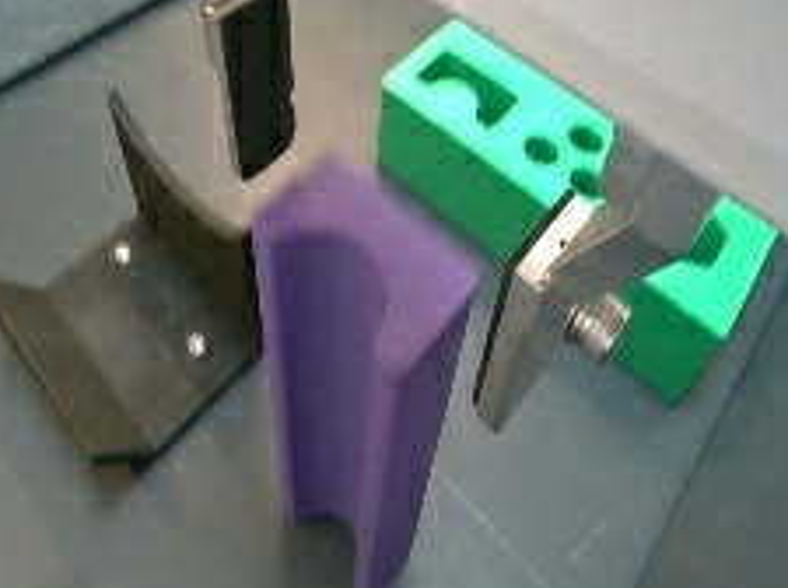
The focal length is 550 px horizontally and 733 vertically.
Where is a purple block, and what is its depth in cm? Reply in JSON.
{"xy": [365, 306], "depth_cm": 16.7}
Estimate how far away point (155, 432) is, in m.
0.289
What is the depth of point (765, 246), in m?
0.299
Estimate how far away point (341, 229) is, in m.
0.157
